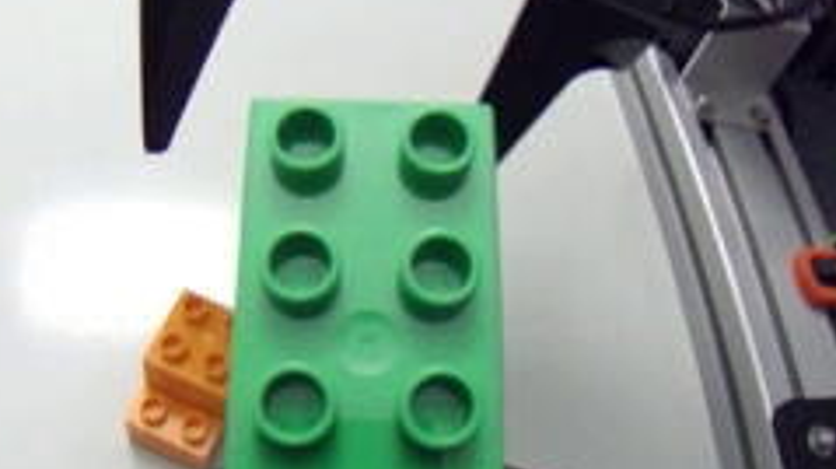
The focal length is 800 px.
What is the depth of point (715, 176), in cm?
35.0
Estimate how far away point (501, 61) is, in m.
0.17
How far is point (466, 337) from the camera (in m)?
0.09
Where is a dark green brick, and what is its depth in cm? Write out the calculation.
Position in the image: (372, 348)
Opposite edges: (236, 378), (501, 378)
Span in the image = 501 − 236 = 265 px
Actual span ≈ 3.2 cm
Depth = focal length × actual span / span in the image = 800 × 3.2 / 265 = 9.7 cm
